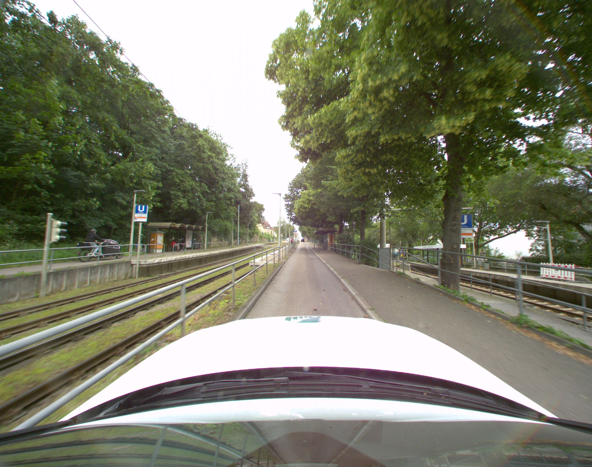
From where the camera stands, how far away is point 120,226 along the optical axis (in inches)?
819

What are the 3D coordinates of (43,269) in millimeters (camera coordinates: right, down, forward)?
(-10913, 1560, 9433)

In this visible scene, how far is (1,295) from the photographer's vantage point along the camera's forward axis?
24.0ft

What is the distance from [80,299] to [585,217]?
123 ft

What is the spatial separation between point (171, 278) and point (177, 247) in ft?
35.2

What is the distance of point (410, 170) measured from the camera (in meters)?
6.94

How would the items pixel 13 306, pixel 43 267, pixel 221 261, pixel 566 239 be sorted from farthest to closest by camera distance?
pixel 566 239, pixel 221 261, pixel 43 267, pixel 13 306

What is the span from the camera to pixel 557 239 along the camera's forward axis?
28.5m

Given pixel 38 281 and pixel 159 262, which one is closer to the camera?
pixel 38 281

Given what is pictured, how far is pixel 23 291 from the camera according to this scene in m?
7.89

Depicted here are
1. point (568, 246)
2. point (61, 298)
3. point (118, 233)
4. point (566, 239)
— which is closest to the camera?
point (61, 298)

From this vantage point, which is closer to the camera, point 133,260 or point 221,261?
point 133,260

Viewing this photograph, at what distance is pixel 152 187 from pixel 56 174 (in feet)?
21.7

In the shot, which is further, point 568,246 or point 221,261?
point 568,246

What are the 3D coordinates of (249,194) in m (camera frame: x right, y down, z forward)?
(-10.59, -7.77, 46.28)

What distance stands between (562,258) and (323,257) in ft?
98.5

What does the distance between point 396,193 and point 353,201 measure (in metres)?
5.53

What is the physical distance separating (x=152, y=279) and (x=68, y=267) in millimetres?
3460

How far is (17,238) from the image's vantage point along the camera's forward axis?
38.8 ft

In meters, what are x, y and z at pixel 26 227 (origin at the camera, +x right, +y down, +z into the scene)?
(-15.21, -0.25, 12.31)

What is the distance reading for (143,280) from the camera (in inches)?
460

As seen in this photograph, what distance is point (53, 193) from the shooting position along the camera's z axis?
14.6 meters

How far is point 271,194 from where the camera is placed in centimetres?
1380
